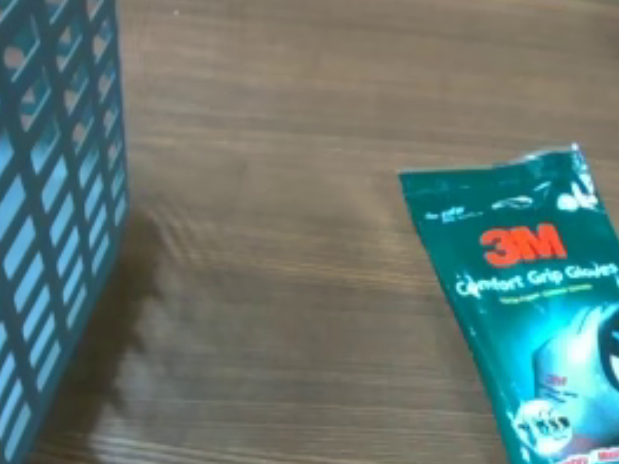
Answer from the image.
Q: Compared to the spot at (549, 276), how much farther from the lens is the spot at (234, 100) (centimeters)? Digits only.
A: 12.5
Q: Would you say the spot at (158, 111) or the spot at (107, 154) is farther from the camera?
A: spot at (158, 111)
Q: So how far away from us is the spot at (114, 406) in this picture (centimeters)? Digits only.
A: 42.4
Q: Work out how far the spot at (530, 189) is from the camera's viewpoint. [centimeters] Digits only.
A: 51.9
